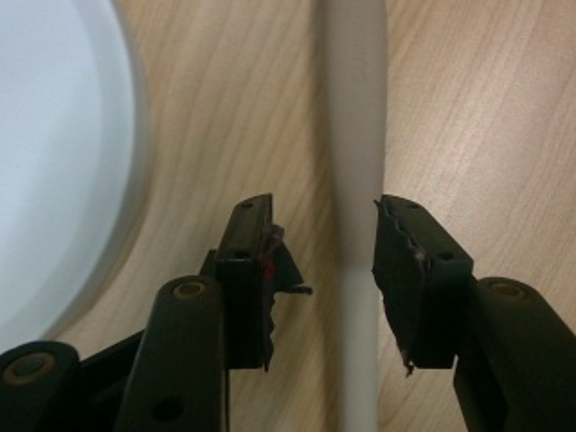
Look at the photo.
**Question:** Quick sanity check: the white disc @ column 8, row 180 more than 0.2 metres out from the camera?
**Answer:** no

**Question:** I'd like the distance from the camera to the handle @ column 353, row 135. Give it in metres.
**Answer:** 0.135 metres

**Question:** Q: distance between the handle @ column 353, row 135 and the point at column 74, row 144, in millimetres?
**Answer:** 101 millimetres

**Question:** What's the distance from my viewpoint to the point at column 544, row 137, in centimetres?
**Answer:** 14.8 centimetres

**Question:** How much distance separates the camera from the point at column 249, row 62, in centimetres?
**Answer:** 15.1 centimetres

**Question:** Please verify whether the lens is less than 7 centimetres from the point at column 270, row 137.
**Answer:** no

